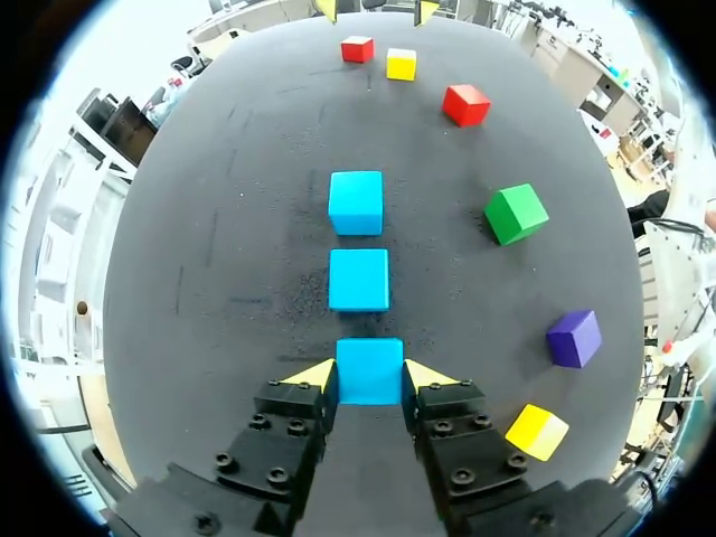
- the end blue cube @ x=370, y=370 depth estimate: 0.10 m
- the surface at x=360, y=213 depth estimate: 0.13 m
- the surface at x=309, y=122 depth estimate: 0.18 m
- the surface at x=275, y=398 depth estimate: 0.07 m
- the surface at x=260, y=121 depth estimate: 0.19 m
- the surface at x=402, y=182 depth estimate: 0.16 m
